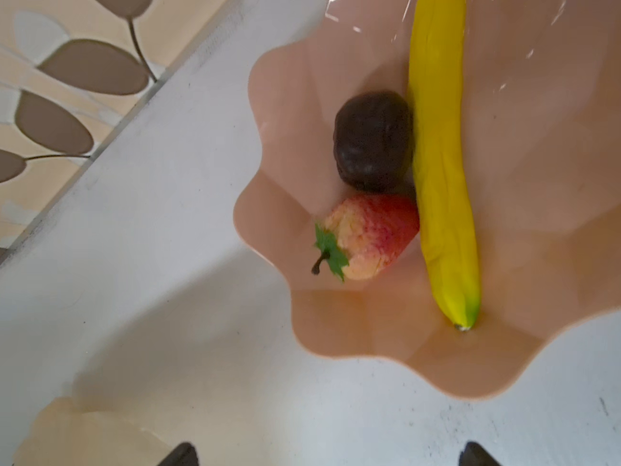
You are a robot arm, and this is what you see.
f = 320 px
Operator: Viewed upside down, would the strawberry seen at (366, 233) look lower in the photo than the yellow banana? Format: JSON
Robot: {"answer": "no"}
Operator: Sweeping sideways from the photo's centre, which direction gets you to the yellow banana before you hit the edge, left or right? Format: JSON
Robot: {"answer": "right"}
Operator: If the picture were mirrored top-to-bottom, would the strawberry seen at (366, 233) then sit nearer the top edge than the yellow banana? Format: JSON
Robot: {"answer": "yes"}
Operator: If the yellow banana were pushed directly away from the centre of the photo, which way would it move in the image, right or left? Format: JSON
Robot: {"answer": "right"}
